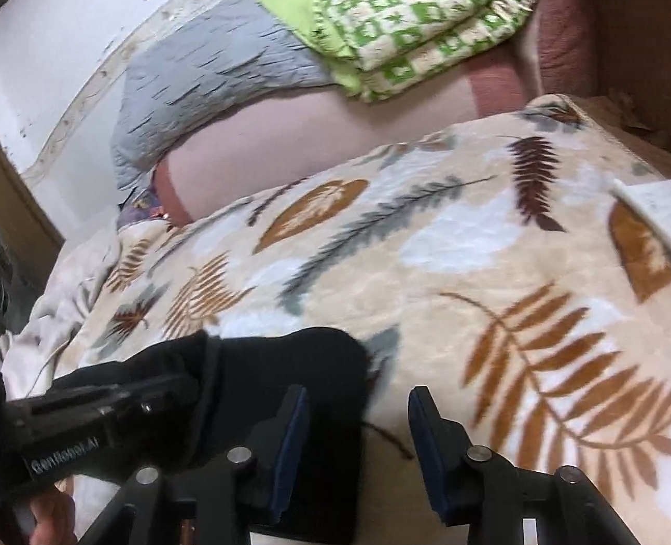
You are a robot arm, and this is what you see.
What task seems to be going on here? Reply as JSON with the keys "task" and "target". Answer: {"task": "possibly picking up or folding a piece of fabric", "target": "black cloth-like item"}
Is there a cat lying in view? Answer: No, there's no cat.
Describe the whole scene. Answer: A two-jawed black gripper reaches over a bed or similar soft surface covered in a cream cloth with brown, grey and dark red leaf shapes. A black fabric-like item lies near the gripper, and part of a person's hand shows at the lower left. Behind are a grey pillow-like item, a pink cushioned shape and a folded green and white patterned cloth.
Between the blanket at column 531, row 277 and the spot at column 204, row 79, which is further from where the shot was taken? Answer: the spot at column 204, row 79
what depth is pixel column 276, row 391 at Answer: 0.19 m
